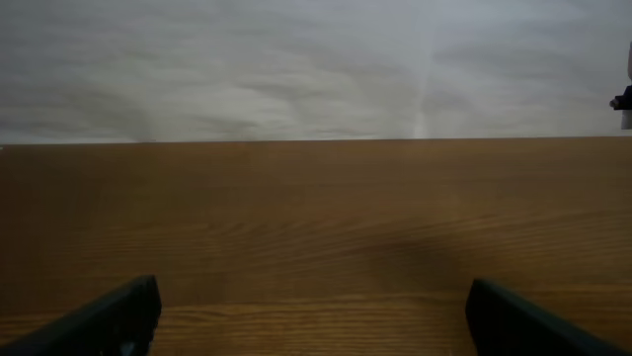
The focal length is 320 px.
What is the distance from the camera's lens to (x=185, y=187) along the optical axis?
0.490m

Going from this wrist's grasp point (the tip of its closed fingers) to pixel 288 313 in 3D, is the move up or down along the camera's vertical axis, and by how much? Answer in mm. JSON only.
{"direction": "down", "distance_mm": 89}

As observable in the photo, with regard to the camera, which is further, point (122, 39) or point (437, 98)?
point (437, 98)

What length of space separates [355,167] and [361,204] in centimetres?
11.2

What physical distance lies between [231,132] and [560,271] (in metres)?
0.555

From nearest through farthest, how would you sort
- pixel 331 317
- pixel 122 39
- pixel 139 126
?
pixel 331 317 → pixel 122 39 → pixel 139 126

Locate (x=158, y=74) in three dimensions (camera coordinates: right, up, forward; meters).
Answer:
(-0.272, 0.188, 0.576)

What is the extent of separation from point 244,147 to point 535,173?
519mm

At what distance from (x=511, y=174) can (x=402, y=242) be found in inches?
11.25

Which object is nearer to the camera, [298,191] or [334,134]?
[298,191]

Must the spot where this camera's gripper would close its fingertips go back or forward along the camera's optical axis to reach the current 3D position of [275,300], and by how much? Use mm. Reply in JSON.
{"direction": "forward", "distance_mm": 213}

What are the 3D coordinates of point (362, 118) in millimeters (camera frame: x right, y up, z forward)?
(108, 122, 642)

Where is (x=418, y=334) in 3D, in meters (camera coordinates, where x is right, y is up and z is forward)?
(0.095, -0.136, 0.278)

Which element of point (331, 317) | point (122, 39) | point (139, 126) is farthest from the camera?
point (139, 126)

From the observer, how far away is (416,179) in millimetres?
519

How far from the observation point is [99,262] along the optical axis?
351 millimetres

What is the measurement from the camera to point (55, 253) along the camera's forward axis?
0.363m

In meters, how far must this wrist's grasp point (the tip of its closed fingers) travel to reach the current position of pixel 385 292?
0.247

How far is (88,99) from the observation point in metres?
0.589

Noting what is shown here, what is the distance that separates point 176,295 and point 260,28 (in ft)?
1.460

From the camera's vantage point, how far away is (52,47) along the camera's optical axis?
1.781 ft

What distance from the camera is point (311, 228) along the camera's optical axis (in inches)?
15.99

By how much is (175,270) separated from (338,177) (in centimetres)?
28.2

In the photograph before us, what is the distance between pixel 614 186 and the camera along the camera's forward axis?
1.650 feet

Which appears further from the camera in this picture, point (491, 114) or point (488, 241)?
point (491, 114)

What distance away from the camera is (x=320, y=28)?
556 mm

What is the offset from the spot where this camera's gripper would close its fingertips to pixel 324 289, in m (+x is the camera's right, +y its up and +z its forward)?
(0.015, -0.075, 0.224)
